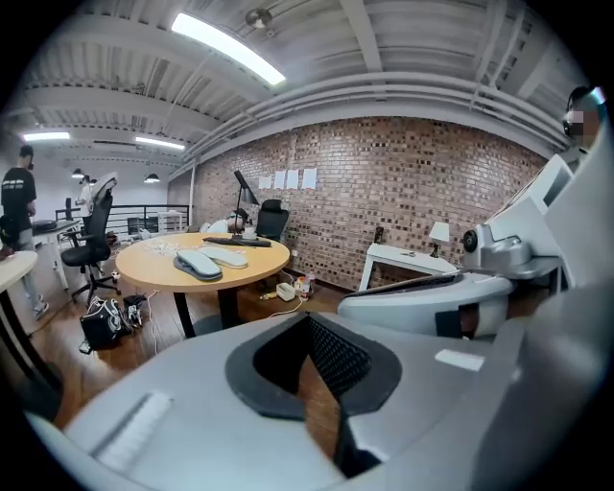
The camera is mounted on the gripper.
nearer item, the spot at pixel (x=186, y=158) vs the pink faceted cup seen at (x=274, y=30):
not visible
exposed brick wall (x, y):
(x=403, y=183)
the spot at pixel (x=314, y=267) depth (from camera):
2.10 m
